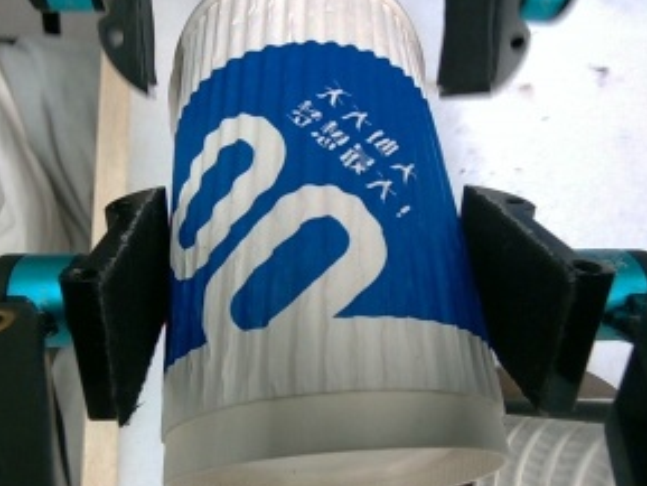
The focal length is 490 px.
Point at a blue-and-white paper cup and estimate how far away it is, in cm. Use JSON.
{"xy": [332, 404], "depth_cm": 5.9}
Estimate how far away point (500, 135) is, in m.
0.255
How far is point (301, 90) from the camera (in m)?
0.082
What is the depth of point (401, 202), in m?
0.076
